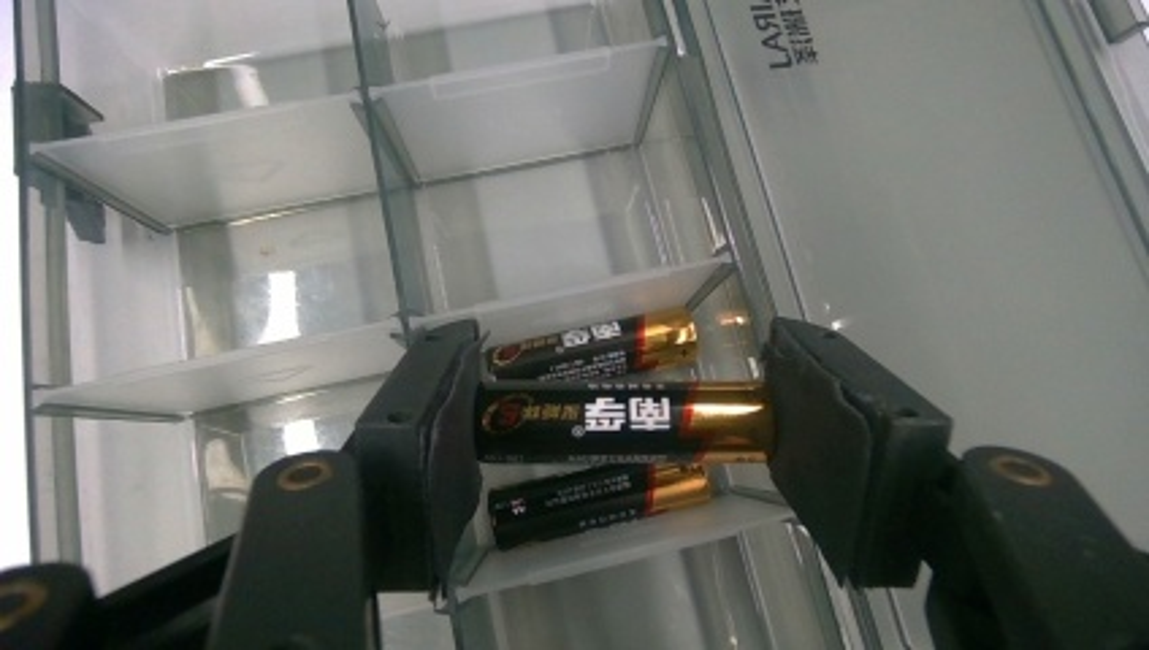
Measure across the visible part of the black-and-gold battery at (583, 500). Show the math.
Real size: about 4.8 cm
Endpoints: (490, 521), (702, 474)
Size in the image = sqrt((702 - 490)^2 + (521 - 474)^2) = 217 px
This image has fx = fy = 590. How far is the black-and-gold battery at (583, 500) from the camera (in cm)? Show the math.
Distance from the camera = focal length * real size / size in the image = 590 * 4.8 / 217 = 13.1 cm
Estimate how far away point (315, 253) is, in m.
0.152
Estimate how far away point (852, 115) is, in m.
0.165
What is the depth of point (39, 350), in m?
0.106
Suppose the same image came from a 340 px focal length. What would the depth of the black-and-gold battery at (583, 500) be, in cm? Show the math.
Distance from the camera = focal length * real size / size in the image = 340 * 4.8 / 217 = 7.5 cm
